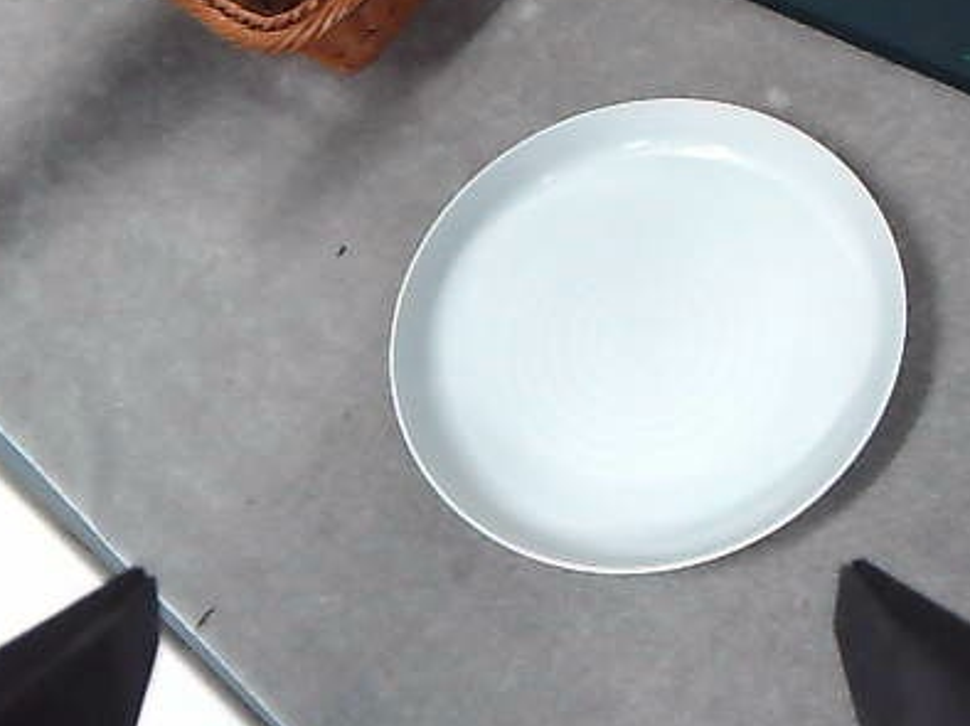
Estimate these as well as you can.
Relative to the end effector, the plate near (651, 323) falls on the right.
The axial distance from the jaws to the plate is 10.9 inches.
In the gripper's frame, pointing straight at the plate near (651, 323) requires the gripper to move down.
